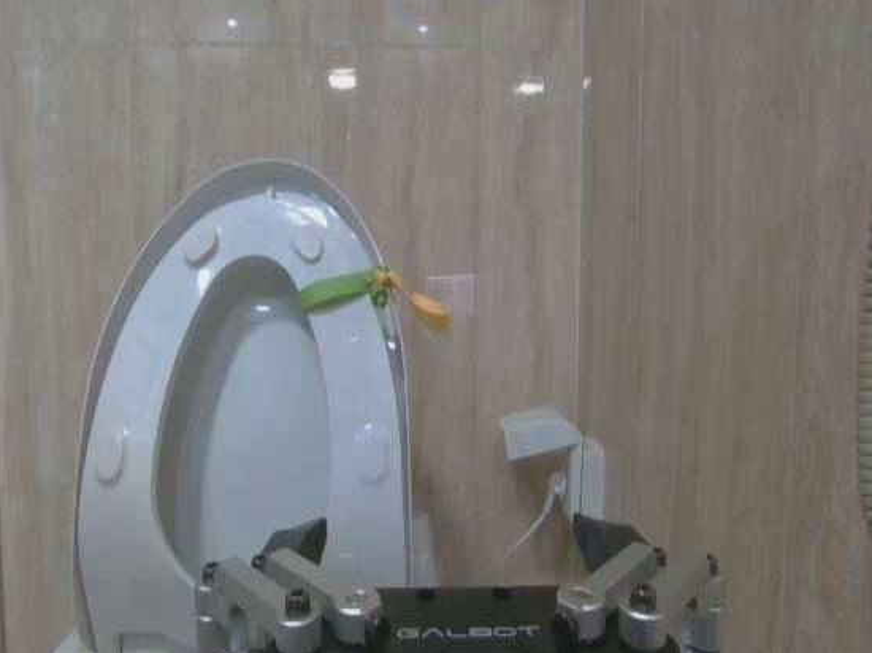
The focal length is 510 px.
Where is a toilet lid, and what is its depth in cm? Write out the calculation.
Location: (246, 416)
Endpoints: (83, 416), (406, 407)
Size in the image = sqrt((406 - 83)**2 + (416 - 407)**2) = 323 px
Real size ~ 37.0 cm
Depth = focal length * real size / size in the image = 510 * 37.0 / 323 = 58.4 cm
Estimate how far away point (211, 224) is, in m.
0.637
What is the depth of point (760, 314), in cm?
43.4
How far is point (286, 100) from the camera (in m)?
0.899
